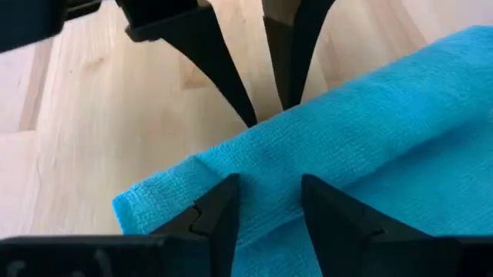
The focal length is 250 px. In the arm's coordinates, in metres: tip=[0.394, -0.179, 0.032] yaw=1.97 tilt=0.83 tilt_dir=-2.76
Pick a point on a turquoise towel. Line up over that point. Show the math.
Turquoise towel: pixel (390, 137)
Where the gripper would land: (271, 184)
Error right in the image ≈ 0.056 m
Error up in the image ≈ 0.021 m
Image right, in the arm's axes = (cos(yaw), sin(yaw)) = (cos(1.97), sin(1.97)) = (-0.389, 0.921)
Image up, in the arm's axes = (-sin(yaw), cos(yaw)) = (-0.921, -0.389)
Move = error right × image right + error up × image up = 0.056 × (-0.389, 0.921) + 0.021 × (-0.921, -0.389) = (-0.041, 0.043) m
New position = tip + move = (0.394, -0.179) + (-0.041, 0.043) = (0.353, -0.136) m
Distance to move = √((-0.041)² + 0.043²) = 0.059 m
Lined up before moving (within 0.02 m)? 0.059 ≥ 0.02, so no
